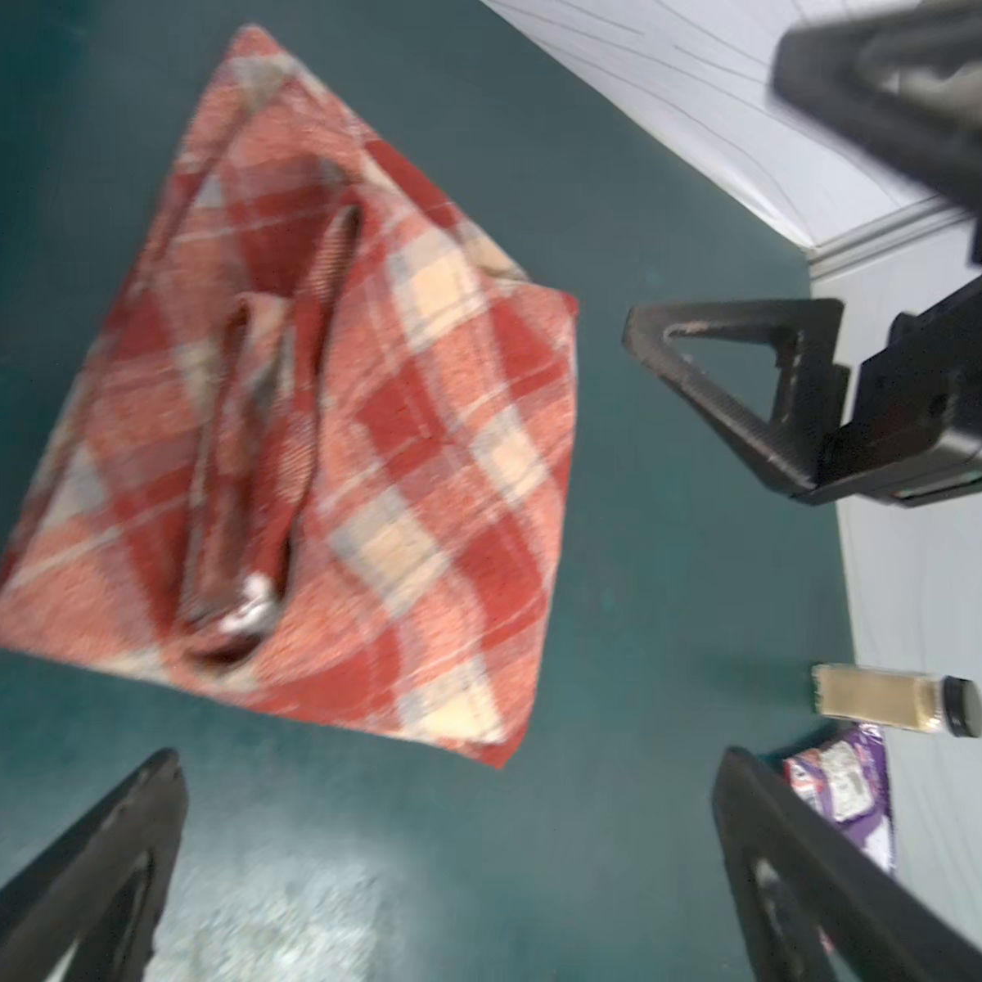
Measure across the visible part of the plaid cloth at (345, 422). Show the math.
Real size ≈ 21.1 cm
Edges: (103, 329), (563, 506)
Size in pixels = sqrt((563 - 103)^2 + (506 - 329)^2) = 493 px
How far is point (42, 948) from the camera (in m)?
0.063
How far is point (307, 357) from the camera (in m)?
0.219
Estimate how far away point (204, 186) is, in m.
0.244
